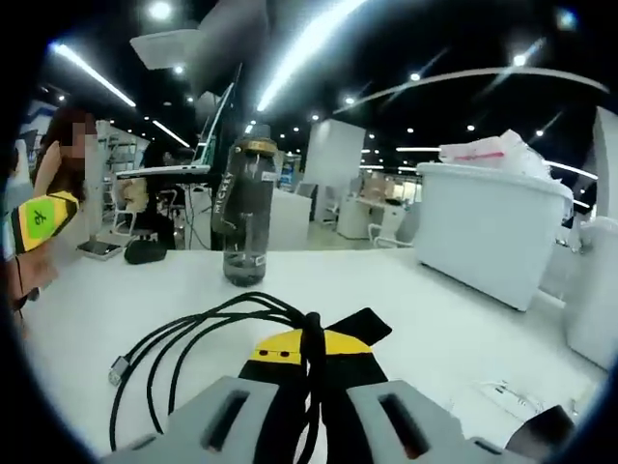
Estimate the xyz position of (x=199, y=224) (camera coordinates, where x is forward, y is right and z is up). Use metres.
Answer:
(1.535, -1.030, 0.066)

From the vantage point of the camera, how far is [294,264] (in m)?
0.416

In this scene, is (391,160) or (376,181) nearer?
(376,181)

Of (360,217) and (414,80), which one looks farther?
(360,217)

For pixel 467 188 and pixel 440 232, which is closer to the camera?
pixel 467 188

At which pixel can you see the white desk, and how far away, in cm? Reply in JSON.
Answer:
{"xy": [406, 300], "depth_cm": 32.1}

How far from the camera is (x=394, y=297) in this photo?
32.7 centimetres

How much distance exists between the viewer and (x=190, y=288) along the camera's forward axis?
25.4cm

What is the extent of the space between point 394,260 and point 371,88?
3.696 metres

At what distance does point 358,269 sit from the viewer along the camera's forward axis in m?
0.439

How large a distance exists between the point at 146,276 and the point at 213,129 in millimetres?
392

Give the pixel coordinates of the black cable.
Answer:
(199,334)

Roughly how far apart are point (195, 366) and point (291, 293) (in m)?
0.189

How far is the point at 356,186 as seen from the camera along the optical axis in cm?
399.0

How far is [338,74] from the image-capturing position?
2747mm

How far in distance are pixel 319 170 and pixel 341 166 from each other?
54.2cm

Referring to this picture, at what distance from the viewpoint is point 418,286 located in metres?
0.380

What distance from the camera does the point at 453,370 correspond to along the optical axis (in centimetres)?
15.4

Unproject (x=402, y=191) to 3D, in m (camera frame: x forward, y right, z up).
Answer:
(4.443, 1.933, 0.948)
